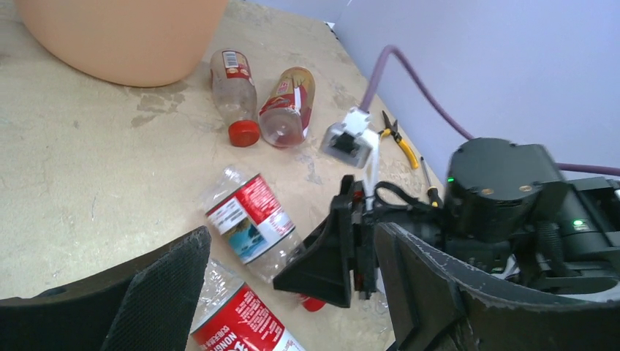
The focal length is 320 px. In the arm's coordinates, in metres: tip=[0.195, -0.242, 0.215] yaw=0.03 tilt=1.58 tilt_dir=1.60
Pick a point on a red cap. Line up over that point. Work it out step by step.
Red cap: at (244, 131)
Going straight down, the gripper lands at: (208, 316)
Gap right in the image ≈ 0.001 m
Gap up in the image ≈ 0.242 m
Image right, in the arm's axes = (cos(yaw), sin(yaw)) = (cos(0.03), sin(0.03)) = (1.000, 0.030)
Image up, in the arm's axes = (-sin(yaw), cos(yaw)) = (-0.030, 1.000)
Move = gap right × image right + gap up × image up = 0.001 × (1.000, 0.030) + 0.242 × (-0.030, 1.000) = (-0.006, 0.242) m
Goal = tip + move = (0.195, -0.242) + (-0.006, 0.242) = (0.189, 0.000) m
Length of the move = √((-0.006)² + 0.242²) = 0.242 m
Lined up before moving (within 0.02 m)? 0.242 ≥ 0.02, so no
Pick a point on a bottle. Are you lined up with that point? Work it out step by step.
Bottle: at (233, 88)
Going straight down, the gripper lands at: (208, 316)
Gap right in the image ≈ -0.030 m (as if seen from straight overhead; perspective puts the point's pixel right of the landing spot)
Gap up in the image ≈ 0.300 m
Image right, in the arm's axes = (cos(yaw), sin(yaw)) = (cos(0.03), sin(0.03)) = (1.000, 0.030)
Image up, in the arm's axes = (-sin(yaw), cos(yaw)) = (-0.030, 1.000)
Move = gap right × image right + gap up × image up = -0.030 × (1.000, 0.030) + 0.300 × (-0.030, 1.000) = (-0.039, 0.299) m
Goal = tip + move = (0.195, -0.242) + (-0.039, 0.299) = (0.156, 0.057) m
Length of the move = √((-0.039)² + 0.299²) = 0.302 m
Lined up (within 0.02 m)? 0.302 ≥ 0.02, so no
